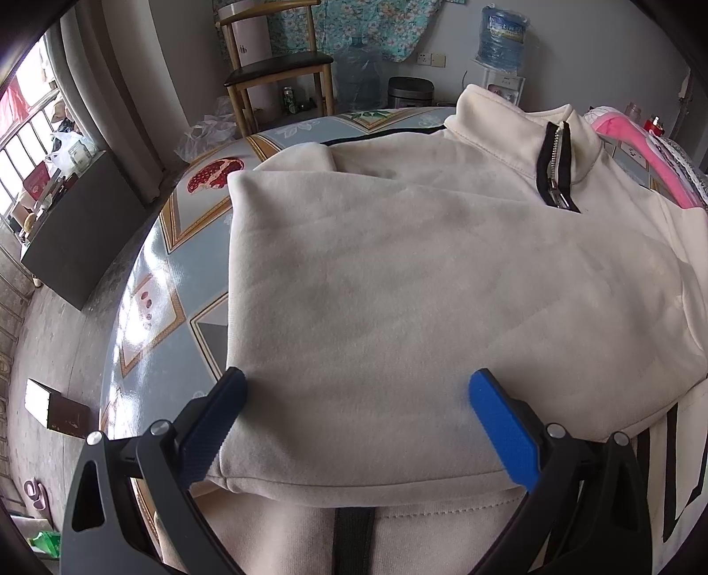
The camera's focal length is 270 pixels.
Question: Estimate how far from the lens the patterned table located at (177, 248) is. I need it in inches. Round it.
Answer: 7 inches

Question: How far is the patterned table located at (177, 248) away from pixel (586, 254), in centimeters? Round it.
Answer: 31 centimeters

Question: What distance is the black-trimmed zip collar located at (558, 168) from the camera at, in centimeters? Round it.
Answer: 17 centimeters

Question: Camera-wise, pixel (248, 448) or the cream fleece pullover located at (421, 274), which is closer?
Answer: pixel (248, 448)

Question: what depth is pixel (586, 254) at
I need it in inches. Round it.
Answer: 6 inches

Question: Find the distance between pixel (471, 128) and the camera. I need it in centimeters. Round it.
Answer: 19 centimeters

